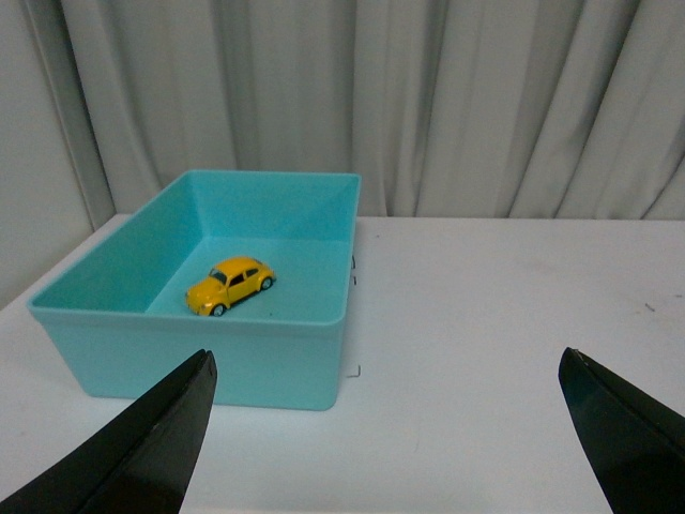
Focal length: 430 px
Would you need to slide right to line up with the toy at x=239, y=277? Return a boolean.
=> False
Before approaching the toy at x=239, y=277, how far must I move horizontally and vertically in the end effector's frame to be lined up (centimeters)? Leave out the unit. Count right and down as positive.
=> [-12.3, 18.4]
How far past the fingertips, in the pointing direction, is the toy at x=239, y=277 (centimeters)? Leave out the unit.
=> 32.9
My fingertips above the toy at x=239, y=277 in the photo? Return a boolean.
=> False
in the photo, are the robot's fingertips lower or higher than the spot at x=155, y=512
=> Higher
